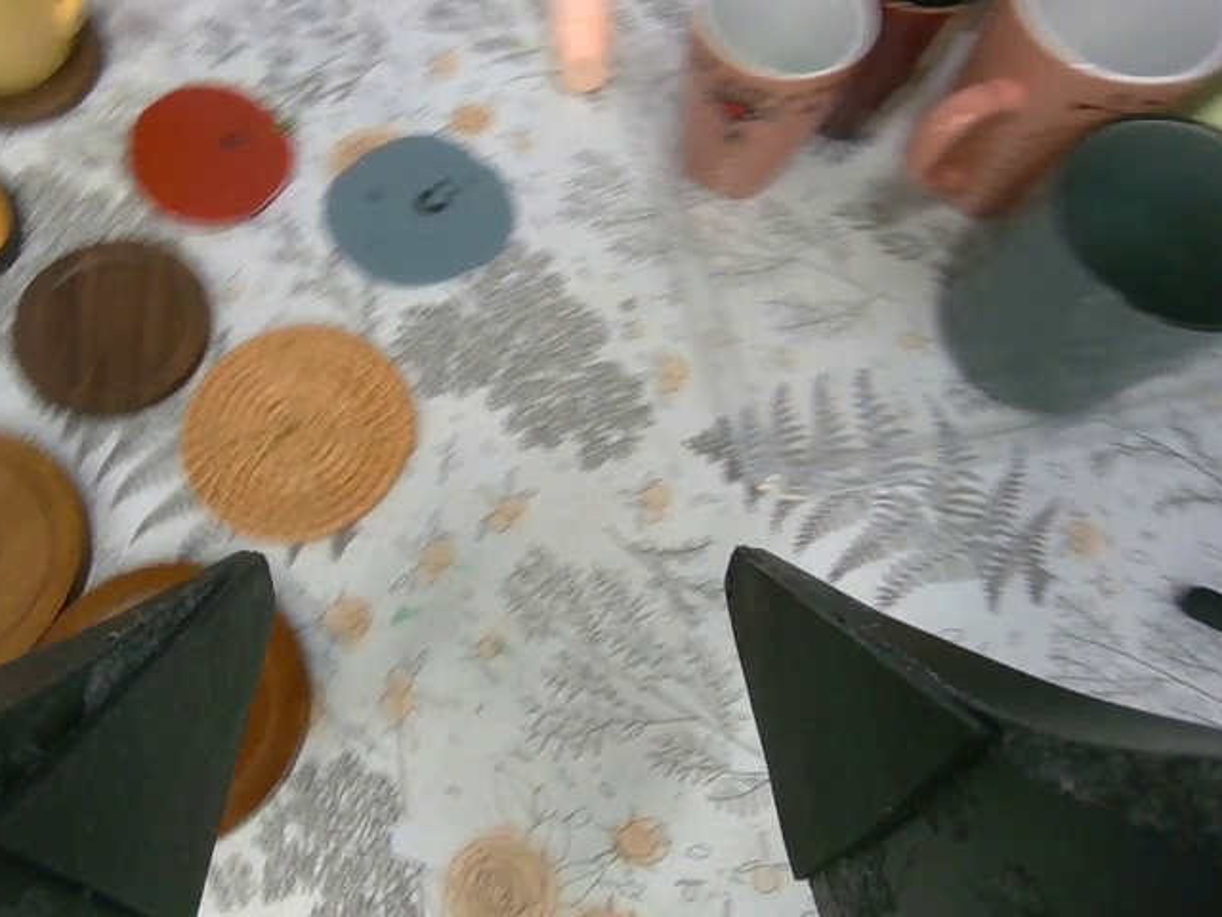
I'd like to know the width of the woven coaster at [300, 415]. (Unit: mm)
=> 97 mm wide.
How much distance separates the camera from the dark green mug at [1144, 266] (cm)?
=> About 33.9 cm from the camera.
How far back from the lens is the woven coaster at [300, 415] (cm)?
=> Maybe 35.3 cm.
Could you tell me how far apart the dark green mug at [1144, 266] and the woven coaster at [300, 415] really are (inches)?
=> I get 14.1 in.
